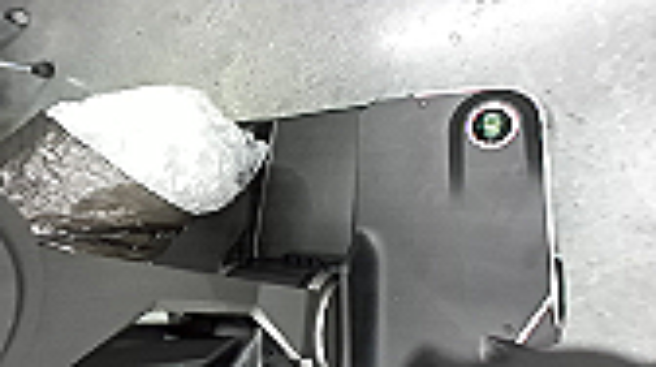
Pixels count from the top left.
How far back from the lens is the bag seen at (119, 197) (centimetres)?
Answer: Roughly 41.3 centimetres.
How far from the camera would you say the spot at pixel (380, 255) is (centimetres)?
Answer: Maybe 45.1 centimetres.
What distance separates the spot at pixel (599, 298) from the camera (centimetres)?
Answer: Looks like 58.3 centimetres.
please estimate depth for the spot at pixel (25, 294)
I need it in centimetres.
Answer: Looks like 18.3 centimetres.
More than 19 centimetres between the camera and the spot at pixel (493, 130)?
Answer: yep
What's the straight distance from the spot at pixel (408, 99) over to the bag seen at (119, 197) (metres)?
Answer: Somewhere around 0.383 metres.
